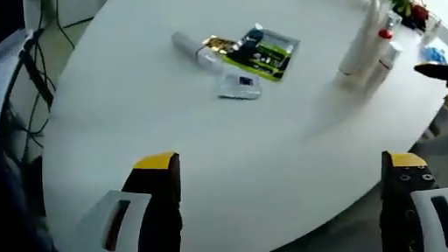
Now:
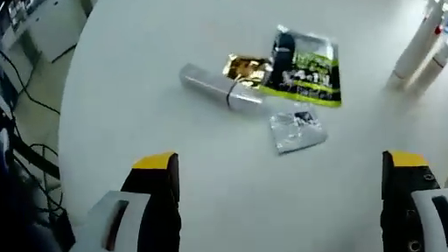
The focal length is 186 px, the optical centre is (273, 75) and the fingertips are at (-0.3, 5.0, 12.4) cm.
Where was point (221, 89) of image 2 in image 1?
[193, 48]
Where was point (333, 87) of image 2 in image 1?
[279, 69]
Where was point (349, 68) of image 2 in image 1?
[301, 61]
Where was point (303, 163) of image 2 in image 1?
[233, 107]
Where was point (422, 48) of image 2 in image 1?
[361, 45]
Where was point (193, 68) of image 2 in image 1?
[180, 34]
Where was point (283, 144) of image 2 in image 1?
[222, 92]
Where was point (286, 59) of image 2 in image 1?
[251, 46]
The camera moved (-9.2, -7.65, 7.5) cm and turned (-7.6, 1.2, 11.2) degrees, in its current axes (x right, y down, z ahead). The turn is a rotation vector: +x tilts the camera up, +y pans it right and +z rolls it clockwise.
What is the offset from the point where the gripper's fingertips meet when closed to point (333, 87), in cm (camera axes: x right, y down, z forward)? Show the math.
Match in image 1: (279, 69)
Lens distortion: small
Corrected for the turn = (279, 69) rotated by (7.6, -1.2, -11.2) degrees = (271, 44)
Parallax in x = 271 − 333 = -62 px
Pixels from centre = 271 − 273 = -2 px
Depth = (focal length × move right − pixels from centre × move ahead) / parallax = (186 × (-9.2) − (-2) × 7.5) / (-62) = (-1711.2 − (-15)) / (-62) = -1696.2 / (-62) = 27.4 cm
Right of the camera ≈ 9.2 cm
Down from the camera ≈ 1.7 cm
From the fingertips = (right, down, depth) − fingertips = (9.2, 1.7, 27.4) − (-0.3, 5.0, 12.4) = (9.5, -3.3, 15.0) cm
Between the fingers? no
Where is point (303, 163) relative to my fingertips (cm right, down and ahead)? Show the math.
Match in image 1: (233, 107)
Lens distortion: too large to triangulate
Depth ≈ 19.3 cm
Right of the camera ≈ 3.3 cm
Down from the camera ≈ 9.9 cm
From the fingertips = (right, down, depth) − fingertips = (3.3, 9.9, 19.3) − (-0.3, 5.0, 12.4) = (3.6, 4.9, 6.9) cm
Between the fingers? no
